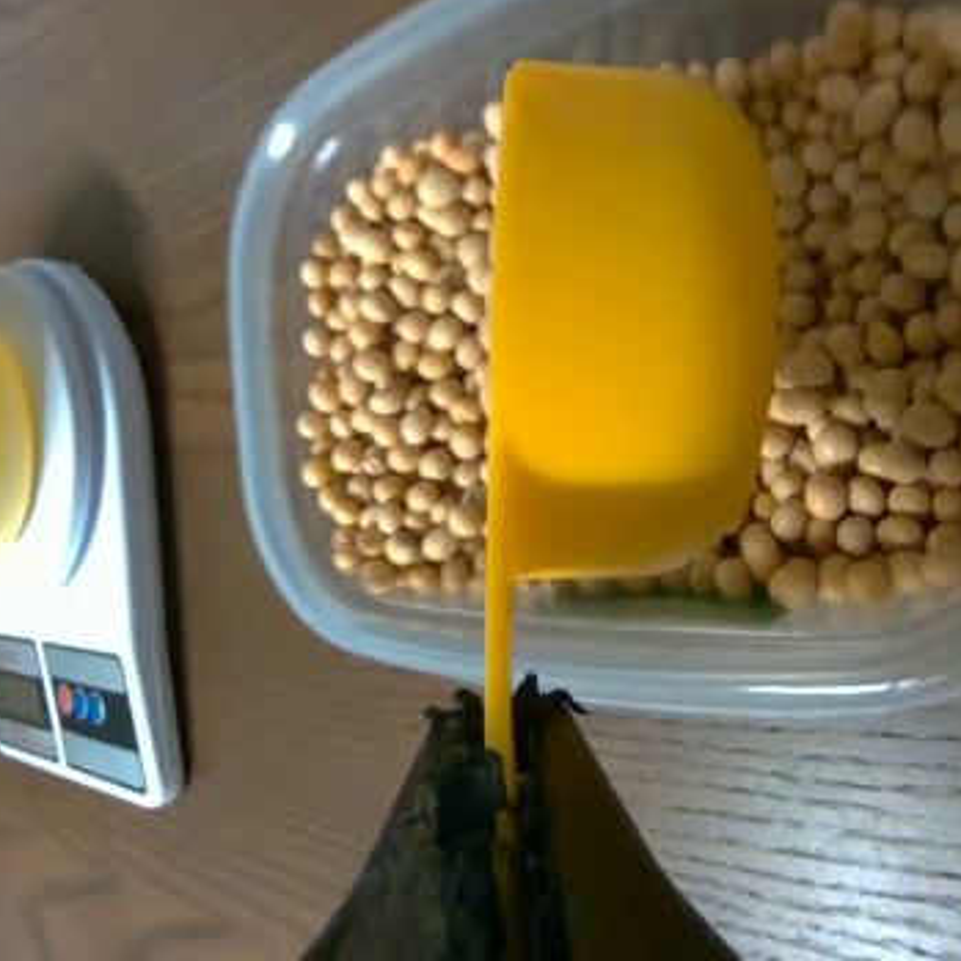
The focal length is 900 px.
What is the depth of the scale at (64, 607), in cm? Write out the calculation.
True size ≈ 21.7 cm
Edges: (31, 259), (84, 782)
Size in the image = √((84 - 31)² + (782 - 259)²) = 526 px
Distance = focal length · true size / size in the image = 900 · 21.7 / 526 = 37.1 cm
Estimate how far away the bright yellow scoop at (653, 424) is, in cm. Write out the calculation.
True size ≈ 3.0 cm
Edges: (490, 418), (760, 428)
Size in the image = √((760 - 490)² + (428 - 418)²) = 270 px
Distance = focal length · true size / size in the image = 900 · 3.0 / 270 = 10.0 cm
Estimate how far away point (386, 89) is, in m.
0.171
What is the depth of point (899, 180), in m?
0.137
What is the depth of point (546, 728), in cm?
8.4
